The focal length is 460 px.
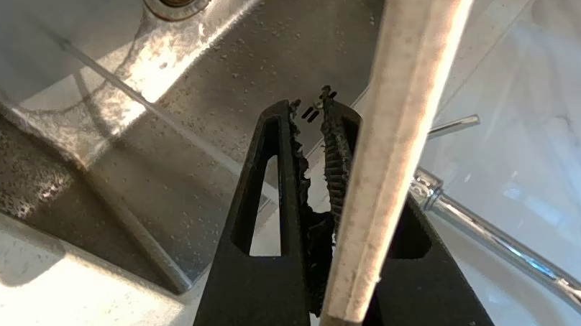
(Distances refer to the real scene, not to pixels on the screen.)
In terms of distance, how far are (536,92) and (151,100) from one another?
494 millimetres

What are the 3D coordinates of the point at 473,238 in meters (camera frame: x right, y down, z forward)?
(0.210, 0.086, 0.551)

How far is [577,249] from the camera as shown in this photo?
0.53 meters

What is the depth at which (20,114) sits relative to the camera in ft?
1.46

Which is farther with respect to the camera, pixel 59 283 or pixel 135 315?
pixel 135 315

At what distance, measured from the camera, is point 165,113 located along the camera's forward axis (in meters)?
0.54

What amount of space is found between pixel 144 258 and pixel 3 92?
0.684ft

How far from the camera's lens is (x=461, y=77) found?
62.7 cm

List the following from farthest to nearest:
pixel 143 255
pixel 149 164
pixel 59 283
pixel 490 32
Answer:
pixel 490 32
pixel 149 164
pixel 143 255
pixel 59 283

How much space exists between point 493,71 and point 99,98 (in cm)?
50.7

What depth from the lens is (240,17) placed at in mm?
588

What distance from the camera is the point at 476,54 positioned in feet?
2.10

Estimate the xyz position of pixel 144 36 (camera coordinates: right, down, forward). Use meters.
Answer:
(-0.167, -0.143, 0.507)

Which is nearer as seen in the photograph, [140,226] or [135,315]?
[135,315]

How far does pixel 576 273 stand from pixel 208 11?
20.30 inches

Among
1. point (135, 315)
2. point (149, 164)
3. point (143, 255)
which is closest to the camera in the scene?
point (135, 315)

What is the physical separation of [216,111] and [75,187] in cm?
17.5

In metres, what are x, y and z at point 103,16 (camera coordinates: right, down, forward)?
(-0.195, -0.152, 0.458)

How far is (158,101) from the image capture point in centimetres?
55.3

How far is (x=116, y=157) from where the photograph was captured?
0.53 metres

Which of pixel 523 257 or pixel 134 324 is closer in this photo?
pixel 134 324

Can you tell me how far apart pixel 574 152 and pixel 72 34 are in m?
0.59

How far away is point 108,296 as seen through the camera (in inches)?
13.27
